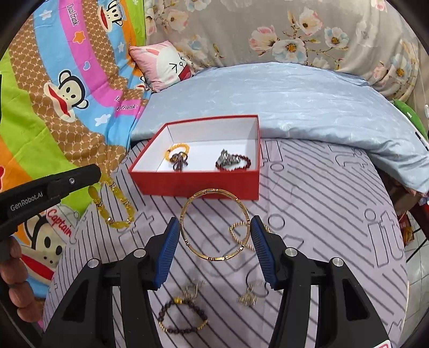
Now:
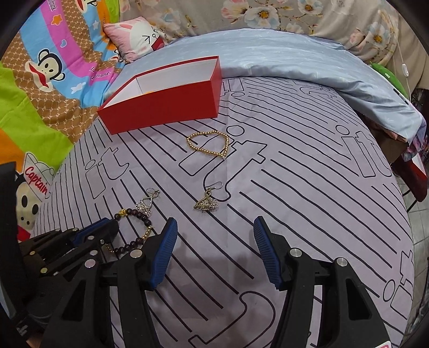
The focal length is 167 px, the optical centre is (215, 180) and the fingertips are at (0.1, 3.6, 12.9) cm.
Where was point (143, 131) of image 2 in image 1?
[180, 203]
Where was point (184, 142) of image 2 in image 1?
[226, 231]
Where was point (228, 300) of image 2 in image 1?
out of view
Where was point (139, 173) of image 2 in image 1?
[182, 258]
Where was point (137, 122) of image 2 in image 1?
[174, 191]
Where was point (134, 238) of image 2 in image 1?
[185, 325]
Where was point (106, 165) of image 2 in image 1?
[141, 235]
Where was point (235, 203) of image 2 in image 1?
[272, 299]
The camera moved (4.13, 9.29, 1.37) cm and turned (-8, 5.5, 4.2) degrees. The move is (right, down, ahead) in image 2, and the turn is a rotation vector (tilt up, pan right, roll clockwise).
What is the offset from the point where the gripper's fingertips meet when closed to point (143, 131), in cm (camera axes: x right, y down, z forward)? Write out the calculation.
Match in image 1: (180, 203)
Lens distortion: too large to triangulate
Estimated depth ≈ 26.8 cm
Right of the camera ≈ -12.7 cm
Down from the camera ≈ -8.6 cm
From the fingertips = (right, down, depth) − fingertips = (-12.7, -8.6, 26.8) − (0.1, 3.6, 12.9) = (-12.8, -12.2, 13.9) cm
If I closed now, would that point be between the fingertips? no
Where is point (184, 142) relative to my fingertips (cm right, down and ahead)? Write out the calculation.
Match in image 1: (226, 231)
Lens distortion: small
Corrected for the turn = (226, 231) rotated by (8, -5.5, -4.2) degrees = (213, 206)
Disparity in y = 206 − 142 = 64 px
Pixels from centre = 206 − 180 = 26 px
Depth = (focal length × move down − pixels from centre × move ahead) ÷ disparity = (167 × 9.29 − 26 × 1.37) ÷ 64 = (1551.43 − 35.62) ÷ 64 = 1515.81 ÷ 64 = 23.7 cm
Right of the camera ≈ -4.6 cm
Down from the camera ≈ -5.5 cm
From the fingertips = (right, down, depth) − fingertips = (-4.6, -5.5, 23.7) − (0.1, 3.6, 12.9) = (-4.7, -9.1, 10.8) cm
If I closed now, would that point be between the fingertips? no
